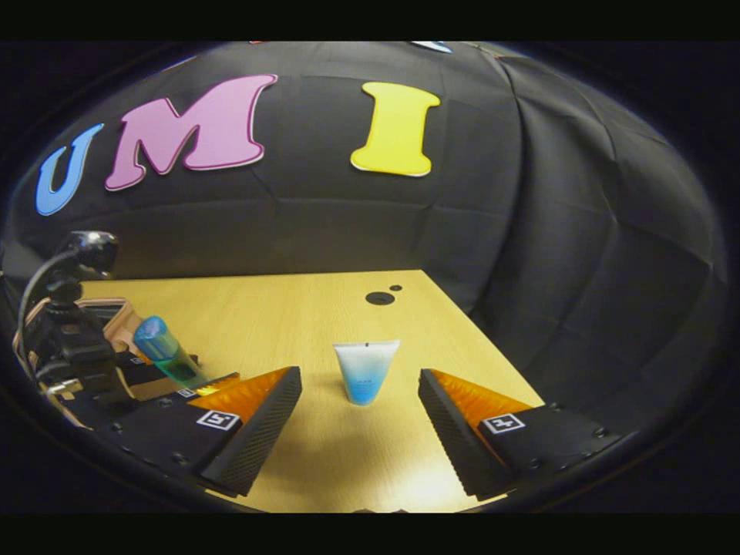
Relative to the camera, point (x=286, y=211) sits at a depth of 16.9 inches.
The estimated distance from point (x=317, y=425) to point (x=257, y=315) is 9.6 inches.
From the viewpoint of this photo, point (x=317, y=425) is 7.2 inches away.
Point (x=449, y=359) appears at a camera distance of 11.9 inches.
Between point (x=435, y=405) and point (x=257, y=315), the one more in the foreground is point (x=435, y=405).
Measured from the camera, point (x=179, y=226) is 14.3 inches away.
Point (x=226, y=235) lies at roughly 16.6 inches from the camera.
